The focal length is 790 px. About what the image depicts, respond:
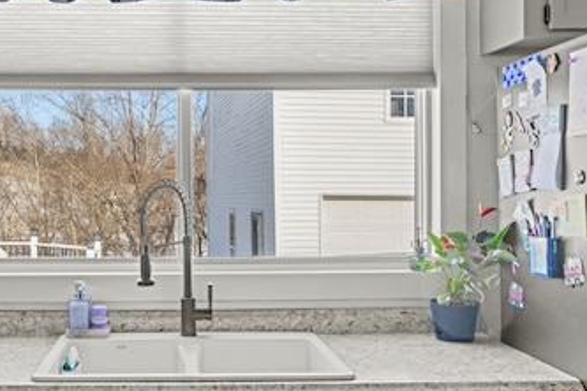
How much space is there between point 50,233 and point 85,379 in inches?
33.1

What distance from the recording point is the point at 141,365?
7.89ft

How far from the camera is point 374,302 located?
2.64m

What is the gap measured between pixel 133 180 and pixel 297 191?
0.56 metres

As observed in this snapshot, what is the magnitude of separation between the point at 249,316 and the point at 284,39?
0.92m

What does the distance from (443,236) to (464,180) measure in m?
0.23

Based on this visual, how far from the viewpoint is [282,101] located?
107 inches

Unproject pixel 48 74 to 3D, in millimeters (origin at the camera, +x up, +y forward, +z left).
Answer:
(394, 2507, 796)

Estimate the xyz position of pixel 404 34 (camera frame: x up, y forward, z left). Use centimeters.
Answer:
(54, 270, -36)

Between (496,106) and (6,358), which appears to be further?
(496,106)

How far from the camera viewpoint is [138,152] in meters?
2.65

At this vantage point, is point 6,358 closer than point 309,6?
Yes

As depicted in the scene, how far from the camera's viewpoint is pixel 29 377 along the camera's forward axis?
191 centimetres

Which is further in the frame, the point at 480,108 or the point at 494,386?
the point at 480,108

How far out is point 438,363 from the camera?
222 centimetres

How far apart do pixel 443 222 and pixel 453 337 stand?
1.25 ft

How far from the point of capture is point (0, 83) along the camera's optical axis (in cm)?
248

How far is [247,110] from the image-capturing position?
8.91 ft

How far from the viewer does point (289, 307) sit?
8.52 ft

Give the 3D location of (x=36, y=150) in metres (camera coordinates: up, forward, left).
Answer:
(0.15, 2.60, 0.87)

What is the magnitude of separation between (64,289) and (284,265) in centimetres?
74
